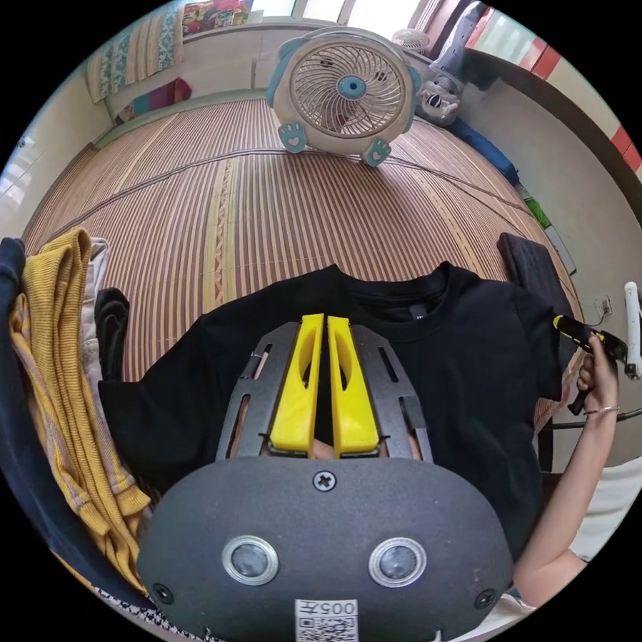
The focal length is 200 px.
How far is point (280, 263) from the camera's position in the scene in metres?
0.252

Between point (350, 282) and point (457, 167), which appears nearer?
point (350, 282)

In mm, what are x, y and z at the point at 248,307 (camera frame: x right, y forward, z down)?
(-76, 201, -14)

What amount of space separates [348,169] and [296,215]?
0.655 feet

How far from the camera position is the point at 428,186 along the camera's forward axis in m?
0.397

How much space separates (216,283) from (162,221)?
178 mm

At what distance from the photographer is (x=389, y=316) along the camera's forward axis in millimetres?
241

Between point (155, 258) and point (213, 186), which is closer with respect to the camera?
point (155, 258)

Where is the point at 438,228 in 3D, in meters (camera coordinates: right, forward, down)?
(0.235, 0.339, -0.189)

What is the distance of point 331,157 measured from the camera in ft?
1.200

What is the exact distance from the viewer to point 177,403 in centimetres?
16.1

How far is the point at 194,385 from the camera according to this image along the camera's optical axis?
0.559ft

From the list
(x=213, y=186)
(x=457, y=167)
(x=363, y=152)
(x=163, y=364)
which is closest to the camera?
(x=163, y=364)

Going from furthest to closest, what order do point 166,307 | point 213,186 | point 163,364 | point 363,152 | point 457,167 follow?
1. point 457,167
2. point 363,152
3. point 213,186
4. point 166,307
5. point 163,364

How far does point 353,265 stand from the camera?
271 mm

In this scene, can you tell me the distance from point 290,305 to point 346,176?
31.5cm

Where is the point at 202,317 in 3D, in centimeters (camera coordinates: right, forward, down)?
(-12.2, 18.7, -0.5)

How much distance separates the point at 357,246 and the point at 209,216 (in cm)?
23.1

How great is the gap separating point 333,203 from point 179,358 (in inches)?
12.50

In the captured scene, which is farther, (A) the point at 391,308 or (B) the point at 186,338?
(A) the point at 391,308

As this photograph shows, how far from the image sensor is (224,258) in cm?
23.9

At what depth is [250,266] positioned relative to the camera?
0.797ft

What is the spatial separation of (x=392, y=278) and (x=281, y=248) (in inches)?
6.32
